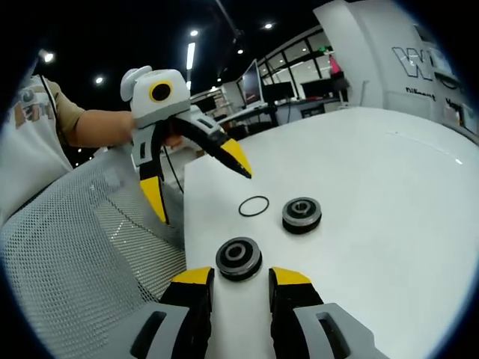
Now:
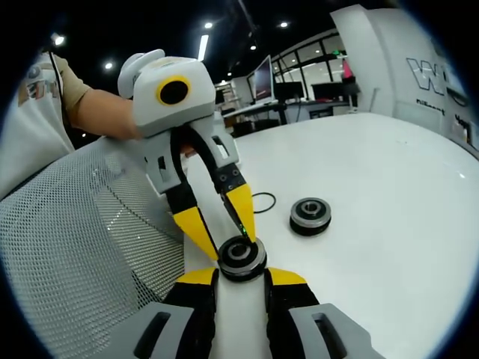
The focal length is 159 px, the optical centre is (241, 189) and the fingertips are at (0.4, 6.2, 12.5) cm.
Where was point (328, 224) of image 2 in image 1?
[319, 221]
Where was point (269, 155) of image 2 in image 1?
[261, 159]
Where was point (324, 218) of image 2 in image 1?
[314, 215]
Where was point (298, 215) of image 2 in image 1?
[289, 215]
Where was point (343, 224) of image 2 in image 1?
[335, 220]
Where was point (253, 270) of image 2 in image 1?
[249, 269]
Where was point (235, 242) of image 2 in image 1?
[231, 244]
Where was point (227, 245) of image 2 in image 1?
[225, 247]
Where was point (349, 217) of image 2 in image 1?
[340, 213]
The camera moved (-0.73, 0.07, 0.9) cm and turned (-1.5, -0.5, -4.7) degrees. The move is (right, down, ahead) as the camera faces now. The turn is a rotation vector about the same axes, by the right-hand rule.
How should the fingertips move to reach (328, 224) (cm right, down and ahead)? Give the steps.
In image 1: (319, 221)
Lens distortion: too large to triangulate
Depth ≈ 13.5 cm
Right of the camera ≈ 8.5 cm
Down from the camera ≈ 3.4 cm
Offset = (right, down, depth) − fingertips = (8.5, 3.4, 13.5) − (0.4, 6.2, 12.5) = (8.1, -2.8, 1.0) cm
Between the fingers? no
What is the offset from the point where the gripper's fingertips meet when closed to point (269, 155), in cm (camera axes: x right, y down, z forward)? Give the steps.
In image 1: (261, 159)
Lens distortion: small
Corrected for the turn = (261, 159) rotated by (1.5, 0.5, 4.7) degrees = (265, 156)
Shift in x = 265 − 269 = -4 px, too small to triangulate
Depth ≈ 34.7 cm
Right of the camera ≈ 6.2 cm
Down from the camera ≈ -7.6 cm
Offset = (right, down, depth) − fingertips = (6.2, -7.6, 34.7) − (0.4, 6.2, 12.5) = (5.8, -13.8, 22.2) cm
Between the fingers? no
